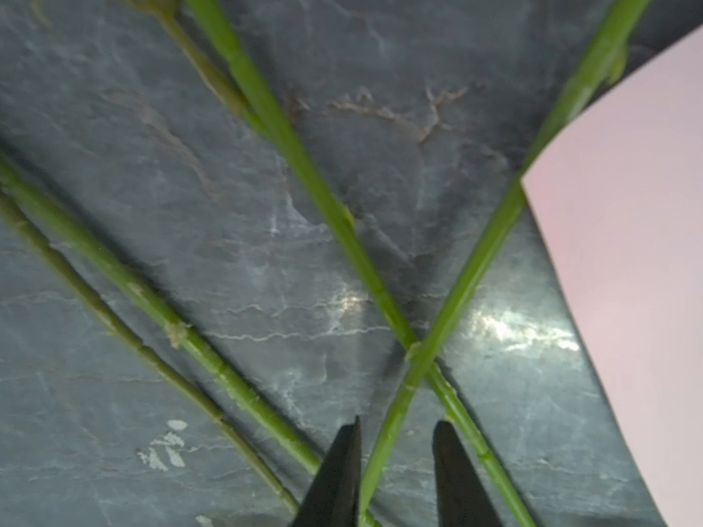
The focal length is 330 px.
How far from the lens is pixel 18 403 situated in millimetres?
144

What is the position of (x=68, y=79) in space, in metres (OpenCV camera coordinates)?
(-0.061, -0.038, 0.080)

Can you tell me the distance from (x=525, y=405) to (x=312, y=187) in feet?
0.289

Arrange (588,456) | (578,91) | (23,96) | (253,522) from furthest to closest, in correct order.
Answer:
(253,522)
(588,456)
(23,96)
(578,91)

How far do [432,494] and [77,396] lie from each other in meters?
0.137

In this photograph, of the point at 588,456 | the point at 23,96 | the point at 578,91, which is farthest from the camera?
the point at 588,456

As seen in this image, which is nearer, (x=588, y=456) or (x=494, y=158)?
(x=494, y=158)

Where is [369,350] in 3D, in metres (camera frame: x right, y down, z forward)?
(0.006, 0.024, 0.101)

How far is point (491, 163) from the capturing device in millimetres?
69

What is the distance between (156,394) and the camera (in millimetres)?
128

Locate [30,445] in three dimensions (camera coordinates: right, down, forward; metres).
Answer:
(-0.132, 0.071, 0.157)

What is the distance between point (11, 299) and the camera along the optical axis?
0.117m

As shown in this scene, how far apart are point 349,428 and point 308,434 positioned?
0.135 feet

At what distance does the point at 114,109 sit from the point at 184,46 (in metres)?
0.024

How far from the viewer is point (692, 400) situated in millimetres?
86

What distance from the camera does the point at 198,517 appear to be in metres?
0.166

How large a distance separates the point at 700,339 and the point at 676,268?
0.077 feet

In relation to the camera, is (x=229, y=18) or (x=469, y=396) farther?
(x=469, y=396)

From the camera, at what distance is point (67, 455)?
0.157 metres

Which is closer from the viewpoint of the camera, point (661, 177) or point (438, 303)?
point (661, 177)

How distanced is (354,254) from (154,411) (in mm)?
102

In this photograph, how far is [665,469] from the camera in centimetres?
10.1

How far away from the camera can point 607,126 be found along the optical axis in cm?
6.1
